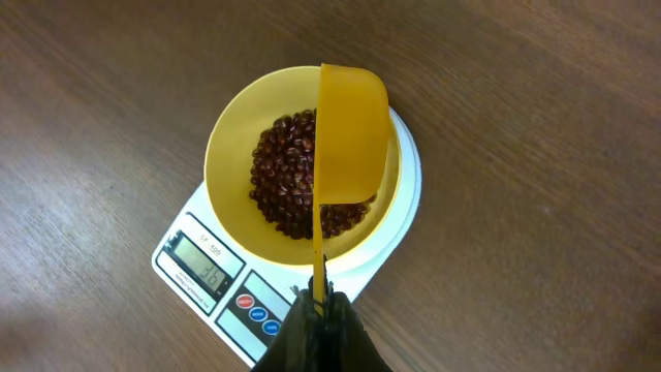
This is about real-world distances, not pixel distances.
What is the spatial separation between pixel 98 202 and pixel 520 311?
375mm

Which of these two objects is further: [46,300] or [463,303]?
[46,300]

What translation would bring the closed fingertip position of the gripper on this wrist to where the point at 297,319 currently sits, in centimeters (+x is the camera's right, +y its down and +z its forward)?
(-0.6, -0.5, -2.2)

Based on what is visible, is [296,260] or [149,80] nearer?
[296,260]

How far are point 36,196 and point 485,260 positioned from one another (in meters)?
0.422

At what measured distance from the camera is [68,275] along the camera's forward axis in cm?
31.5

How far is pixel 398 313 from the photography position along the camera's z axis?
0.255 m

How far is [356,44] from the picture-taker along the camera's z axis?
29.1 cm

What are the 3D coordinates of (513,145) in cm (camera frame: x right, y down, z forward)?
(14.3, -3.1, 25.6)

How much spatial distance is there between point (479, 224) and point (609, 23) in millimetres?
185

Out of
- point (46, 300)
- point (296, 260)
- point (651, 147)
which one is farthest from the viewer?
point (46, 300)

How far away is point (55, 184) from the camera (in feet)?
1.088

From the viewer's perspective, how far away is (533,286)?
24.0 centimetres

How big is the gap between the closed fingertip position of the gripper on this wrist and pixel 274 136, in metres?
0.166

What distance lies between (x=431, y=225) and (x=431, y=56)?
0.140m

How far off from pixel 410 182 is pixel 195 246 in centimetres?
17.7

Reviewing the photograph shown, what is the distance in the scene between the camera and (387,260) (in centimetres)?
26.2

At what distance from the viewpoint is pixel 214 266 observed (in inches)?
10.51

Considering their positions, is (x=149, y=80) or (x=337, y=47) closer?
(x=337, y=47)

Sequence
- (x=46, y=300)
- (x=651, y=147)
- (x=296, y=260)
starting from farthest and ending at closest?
(x=46, y=300)
(x=651, y=147)
(x=296, y=260)

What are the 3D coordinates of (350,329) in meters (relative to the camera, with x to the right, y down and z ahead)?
(0.005, 0.030, 0.069)

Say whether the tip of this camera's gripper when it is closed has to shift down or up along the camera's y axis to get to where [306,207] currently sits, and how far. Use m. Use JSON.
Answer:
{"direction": "up", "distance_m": 0.020}

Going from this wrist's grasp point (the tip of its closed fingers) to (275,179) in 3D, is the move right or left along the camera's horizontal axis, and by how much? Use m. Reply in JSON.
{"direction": "left", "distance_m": 0.037}

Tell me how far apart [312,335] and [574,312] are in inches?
9.76

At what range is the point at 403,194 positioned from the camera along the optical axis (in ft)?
0.753

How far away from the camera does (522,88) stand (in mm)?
260

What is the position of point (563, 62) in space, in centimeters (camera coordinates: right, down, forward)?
(18.3, -9.5, 25.7)
